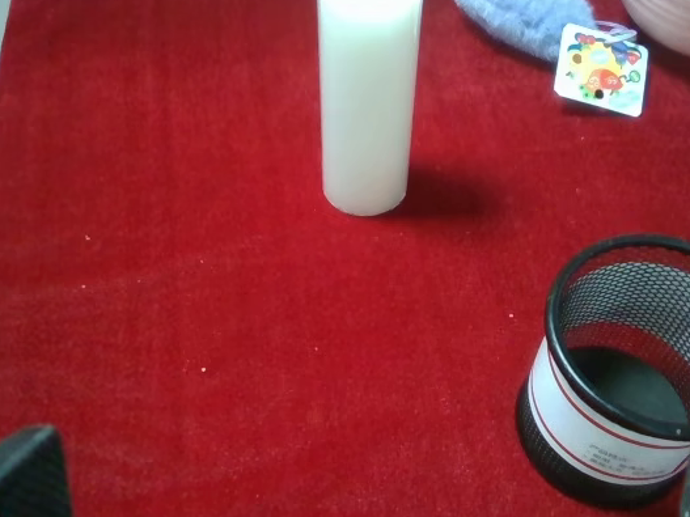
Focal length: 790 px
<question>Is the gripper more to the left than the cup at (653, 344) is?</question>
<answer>Yes</answer>
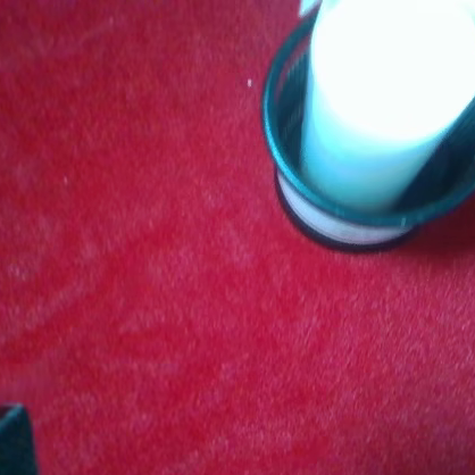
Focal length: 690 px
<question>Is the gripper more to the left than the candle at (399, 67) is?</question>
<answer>Yes</answer>
